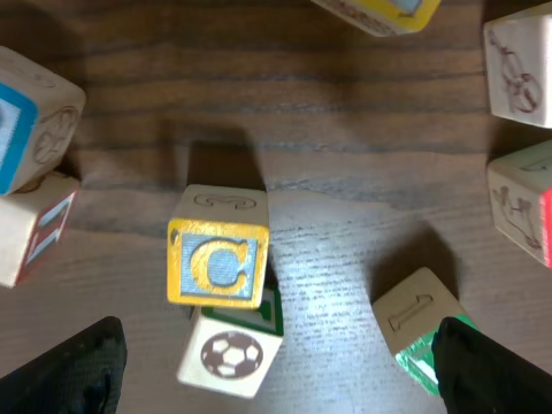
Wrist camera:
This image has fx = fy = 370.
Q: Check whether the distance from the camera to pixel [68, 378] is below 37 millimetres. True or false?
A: false
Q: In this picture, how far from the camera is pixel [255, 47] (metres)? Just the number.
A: 0.120
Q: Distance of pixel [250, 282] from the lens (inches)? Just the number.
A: 4.6
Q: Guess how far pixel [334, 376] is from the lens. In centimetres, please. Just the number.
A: 17.5
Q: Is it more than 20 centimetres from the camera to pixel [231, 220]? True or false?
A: false
